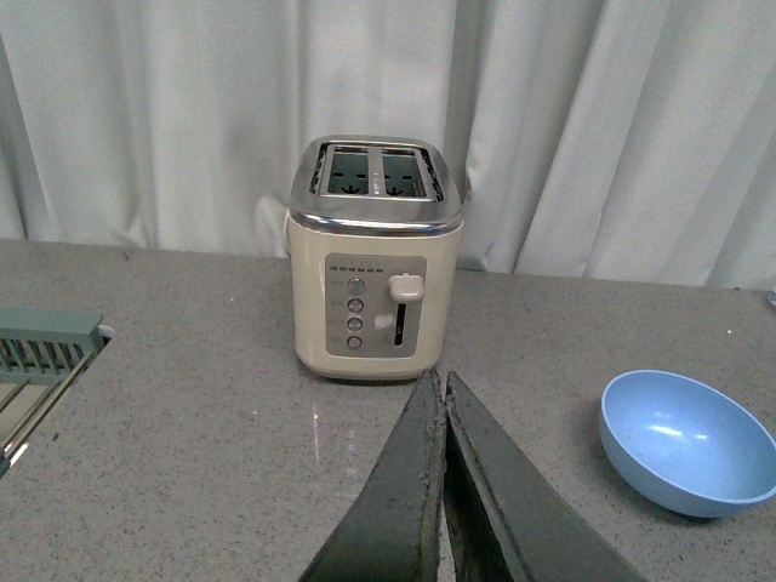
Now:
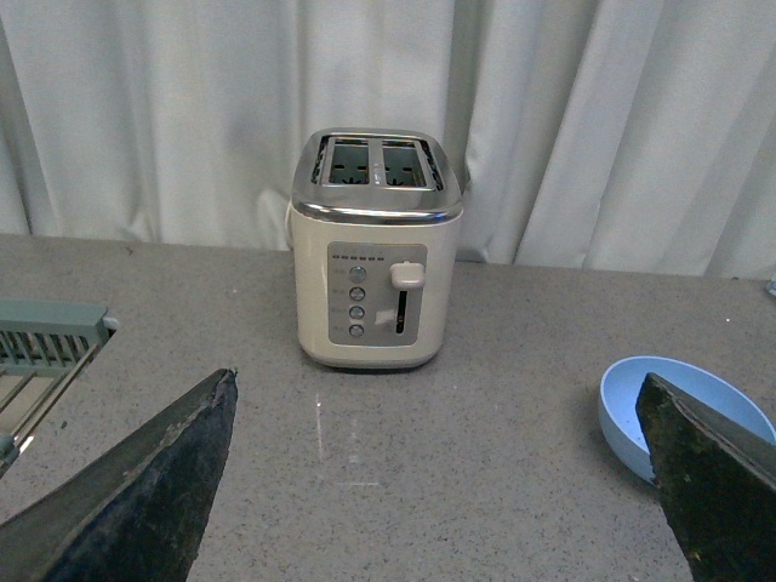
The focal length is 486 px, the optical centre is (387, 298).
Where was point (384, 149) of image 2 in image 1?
[384, 157]
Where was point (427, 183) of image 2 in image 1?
[427, 193]
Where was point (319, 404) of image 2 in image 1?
[316, 416]
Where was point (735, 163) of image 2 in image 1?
[737, 173]
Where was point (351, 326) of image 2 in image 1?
[348, 338]
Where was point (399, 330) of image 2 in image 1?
[397, 342]
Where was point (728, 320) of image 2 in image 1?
[729, 332]
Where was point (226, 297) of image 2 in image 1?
[223, 305]
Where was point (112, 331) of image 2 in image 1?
[107, 339]
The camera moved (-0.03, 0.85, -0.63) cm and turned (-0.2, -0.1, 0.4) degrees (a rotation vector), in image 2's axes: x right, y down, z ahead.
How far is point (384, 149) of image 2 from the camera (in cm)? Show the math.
Match in image 1: (384, 157)
Lens distortion: small
Corrected for the turn = (384, 157) rotated by (0.2, 0.1, -0.4) degrees = (384, 155)
Parallax in y = 155 - 149 = 6 px, too small to triangulate
Depth ≈ 54.6 cm
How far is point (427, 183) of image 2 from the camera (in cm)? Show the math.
Match in image 1: (427, 193)
Lens distortion: small
Corrected for the turn = (427, 193) rotated by (0.2, 0.1, -0.4) degrees = (427, 191)
Parallax in y = 191 - 183 = 8 px, too small to triangulate
Depth ≈ 45.6 cm
